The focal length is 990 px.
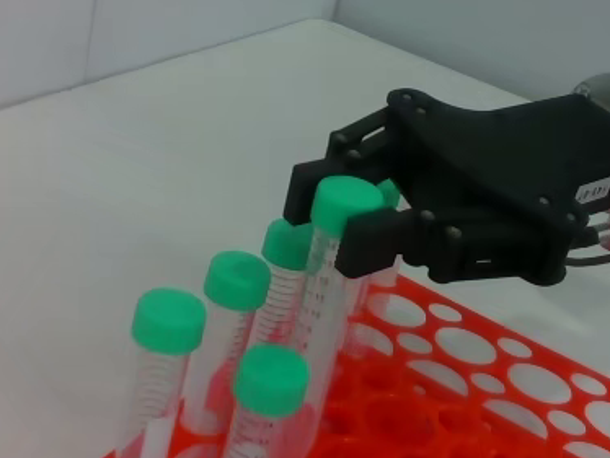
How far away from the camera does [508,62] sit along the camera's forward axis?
94.8 cm

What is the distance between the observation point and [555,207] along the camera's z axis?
1.056ft

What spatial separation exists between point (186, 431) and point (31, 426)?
0.108 m

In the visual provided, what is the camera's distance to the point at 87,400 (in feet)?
1.389

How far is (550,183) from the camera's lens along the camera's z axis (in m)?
0.331

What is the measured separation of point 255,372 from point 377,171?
10.1cm

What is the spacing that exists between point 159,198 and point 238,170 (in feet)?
0.257

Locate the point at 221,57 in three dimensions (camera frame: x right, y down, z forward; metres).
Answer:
(-0.070, -0.144, 0.837)

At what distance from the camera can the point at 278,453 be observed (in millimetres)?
296

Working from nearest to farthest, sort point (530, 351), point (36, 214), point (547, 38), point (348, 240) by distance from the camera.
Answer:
point (348, 240) < point (530, 351) < point (36, 214) < point (547, 38)

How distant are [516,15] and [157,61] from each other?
1.182 ft

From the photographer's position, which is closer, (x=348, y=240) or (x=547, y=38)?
(x=348, y=240)

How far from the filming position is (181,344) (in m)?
0.285

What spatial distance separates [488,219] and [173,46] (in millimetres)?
496

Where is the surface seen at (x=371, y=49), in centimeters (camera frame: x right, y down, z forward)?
(6.5, -17.7, 97.0)

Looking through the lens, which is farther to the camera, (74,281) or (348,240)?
(74,281)

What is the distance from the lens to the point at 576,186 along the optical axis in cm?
33.5

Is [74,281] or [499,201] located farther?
[74,281]

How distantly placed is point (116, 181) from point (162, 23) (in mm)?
188

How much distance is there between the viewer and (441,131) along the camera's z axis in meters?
0.338

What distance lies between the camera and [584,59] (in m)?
0.917

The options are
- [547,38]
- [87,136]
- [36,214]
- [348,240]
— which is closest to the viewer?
[348,240]

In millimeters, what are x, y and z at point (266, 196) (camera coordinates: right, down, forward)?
(-24, -21, 633)
